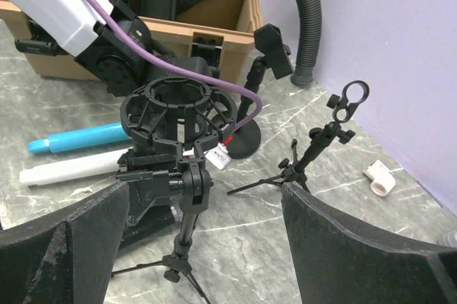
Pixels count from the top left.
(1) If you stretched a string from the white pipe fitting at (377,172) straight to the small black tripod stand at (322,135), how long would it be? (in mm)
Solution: 249 mm
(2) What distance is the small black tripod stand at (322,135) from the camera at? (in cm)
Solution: 37.9 cm
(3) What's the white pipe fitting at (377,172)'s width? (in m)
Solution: 0.058 m
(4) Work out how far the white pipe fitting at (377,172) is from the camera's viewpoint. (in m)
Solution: 0.546 m
